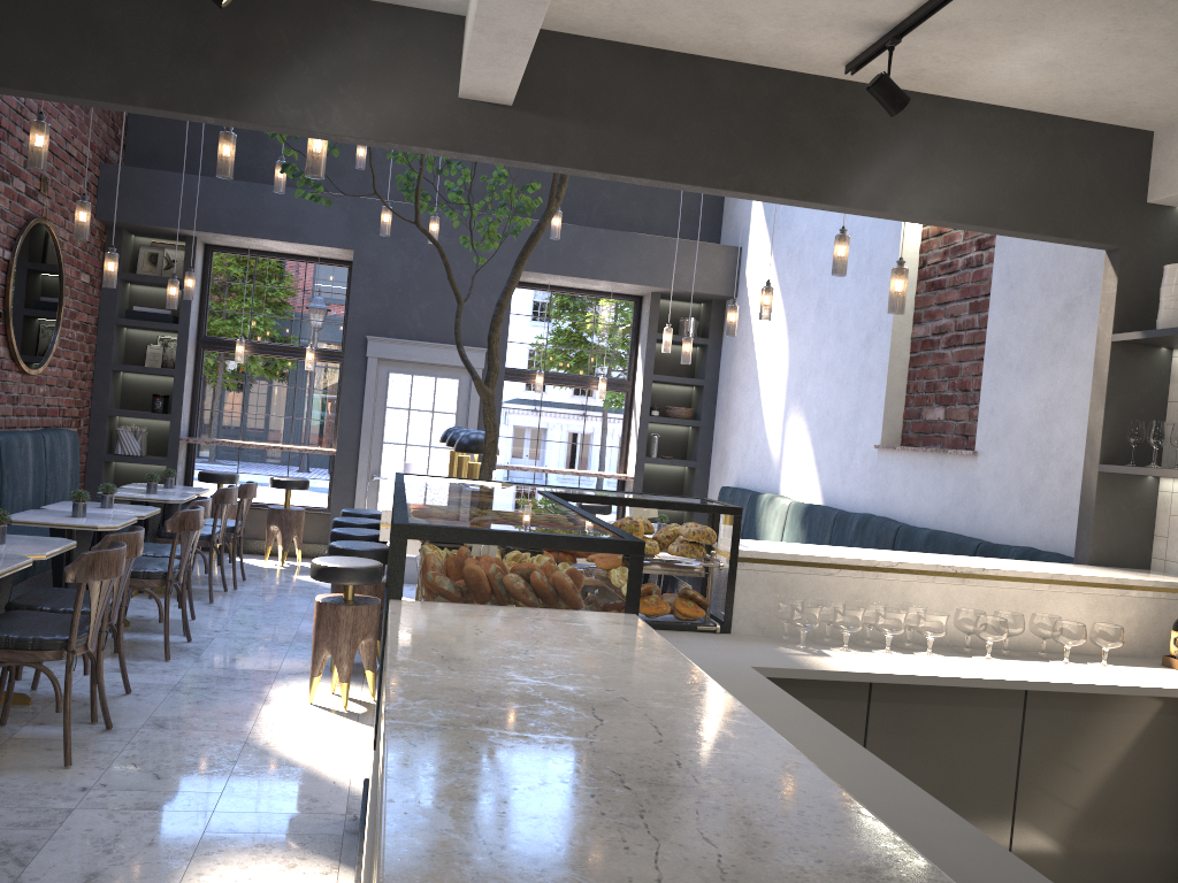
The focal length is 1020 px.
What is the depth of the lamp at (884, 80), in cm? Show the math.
Endpoints: (887, 46), (905, 107)
Actual span ≈ 22.2 cm
Apparent span = √((905 − 887)² + (107 − 46)²) = 64 px
Distance = focal length × actual span ÷ apparent span = 1020 × 22.2 ÷ 64 = 353.8 cm
